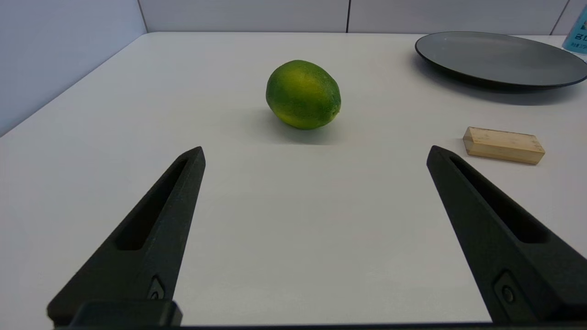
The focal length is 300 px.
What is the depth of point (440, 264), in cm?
19.8
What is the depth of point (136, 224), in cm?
8.1
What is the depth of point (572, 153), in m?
0.29
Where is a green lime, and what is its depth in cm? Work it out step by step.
Location: (302, 94)
Edge pixels: (276, 69), (329, 121)
Size in the image = √((329 − 276)² + (121 − 69)²) = 74 px
True size ≈ 7.4 cm
Depth = focal length × true size ÷ size in the image = 300 × 7.4 ÷ 74 = 30.0 cm
